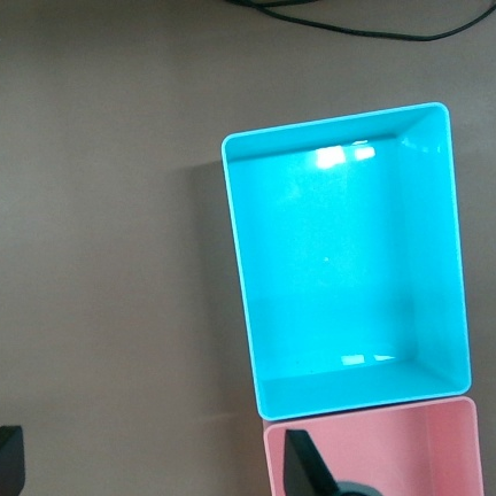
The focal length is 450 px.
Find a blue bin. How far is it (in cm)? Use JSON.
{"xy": [343, 212], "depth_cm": 57.1}
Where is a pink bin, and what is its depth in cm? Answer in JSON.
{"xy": [416, 452], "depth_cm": 59.8}
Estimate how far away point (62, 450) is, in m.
0.614
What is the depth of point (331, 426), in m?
0.598
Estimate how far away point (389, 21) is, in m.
0.546
